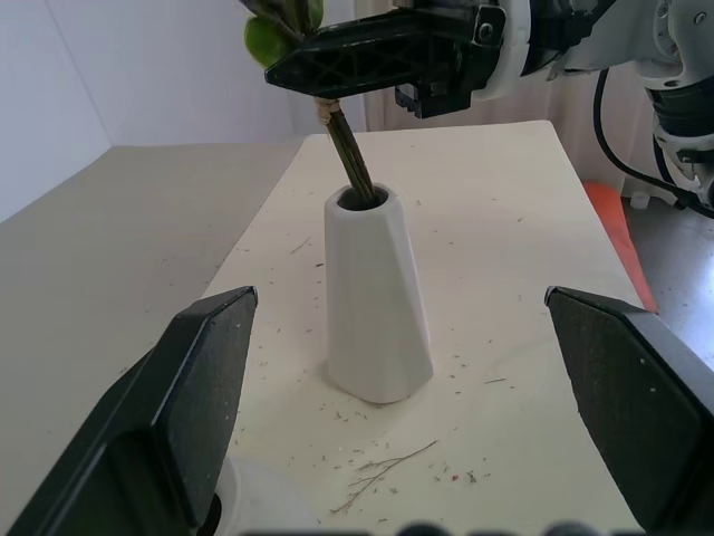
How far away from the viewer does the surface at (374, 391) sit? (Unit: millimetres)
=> 294 millimetres
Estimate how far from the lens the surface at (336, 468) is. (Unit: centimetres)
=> 27 centimetres
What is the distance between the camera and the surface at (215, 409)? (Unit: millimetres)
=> 76 millimetres
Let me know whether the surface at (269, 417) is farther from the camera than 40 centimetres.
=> No
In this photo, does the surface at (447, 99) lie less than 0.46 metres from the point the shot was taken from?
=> Yes
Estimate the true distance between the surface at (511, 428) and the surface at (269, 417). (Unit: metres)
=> 0.16 metres
